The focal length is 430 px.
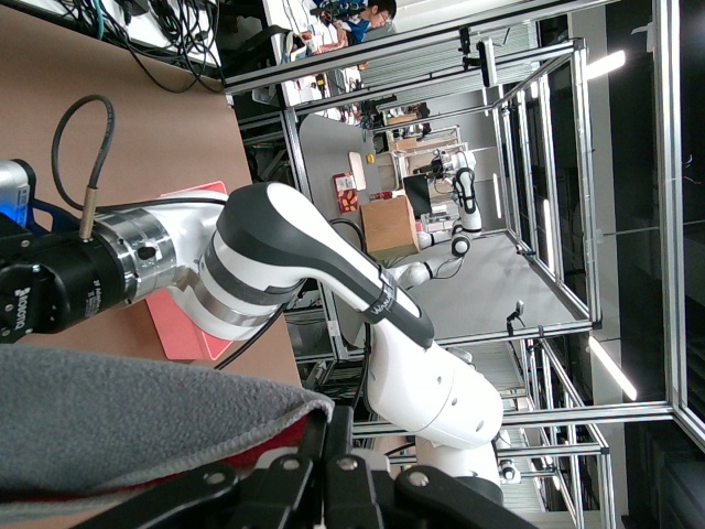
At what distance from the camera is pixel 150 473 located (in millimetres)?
138

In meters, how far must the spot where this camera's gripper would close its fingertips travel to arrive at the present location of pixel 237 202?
0.267

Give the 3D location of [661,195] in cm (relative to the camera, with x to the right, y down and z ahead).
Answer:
(77.1, -18.6, 106.8)

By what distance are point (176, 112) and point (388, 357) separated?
0.861 meters

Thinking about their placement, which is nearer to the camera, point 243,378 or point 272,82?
point 243,378

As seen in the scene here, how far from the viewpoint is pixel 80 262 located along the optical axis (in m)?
0.337

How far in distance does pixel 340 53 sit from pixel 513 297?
4.836 ft

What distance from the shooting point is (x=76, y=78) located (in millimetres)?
727

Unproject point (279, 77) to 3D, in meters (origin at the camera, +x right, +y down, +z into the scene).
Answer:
(-0.216, -0.540, 1.198)

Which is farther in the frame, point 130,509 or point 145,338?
point 145,338

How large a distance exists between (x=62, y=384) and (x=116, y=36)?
3.052 ft

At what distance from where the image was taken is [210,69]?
1.190 metres

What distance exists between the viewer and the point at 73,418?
0.457 ft

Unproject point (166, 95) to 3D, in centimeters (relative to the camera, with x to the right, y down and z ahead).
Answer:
(-43.7, -40.2, 98.0)

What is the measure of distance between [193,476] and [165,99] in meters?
1.048

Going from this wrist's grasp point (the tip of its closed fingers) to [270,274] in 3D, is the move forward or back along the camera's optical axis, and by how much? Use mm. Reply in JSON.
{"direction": "forward", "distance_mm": 230}

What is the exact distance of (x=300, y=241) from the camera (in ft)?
1.255

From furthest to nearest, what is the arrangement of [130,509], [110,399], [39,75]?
1. [39,75]
2. [110,399]
3. [130,509]

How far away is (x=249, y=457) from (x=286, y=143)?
174.8cm

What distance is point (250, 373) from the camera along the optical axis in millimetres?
1177

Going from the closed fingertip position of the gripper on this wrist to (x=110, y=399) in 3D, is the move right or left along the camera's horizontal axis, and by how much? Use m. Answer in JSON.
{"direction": "left", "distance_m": 0.072}

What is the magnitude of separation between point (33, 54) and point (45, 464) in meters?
0.762

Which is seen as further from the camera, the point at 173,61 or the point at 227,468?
the point at 173,61

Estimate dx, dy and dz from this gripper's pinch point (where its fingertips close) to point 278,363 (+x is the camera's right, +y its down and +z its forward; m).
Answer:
(-0.239, 0.238, 1.201)

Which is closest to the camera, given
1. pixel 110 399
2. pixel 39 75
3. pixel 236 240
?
pixel 110 399

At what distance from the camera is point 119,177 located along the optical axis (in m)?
0.793

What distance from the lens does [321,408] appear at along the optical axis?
0.151 meters
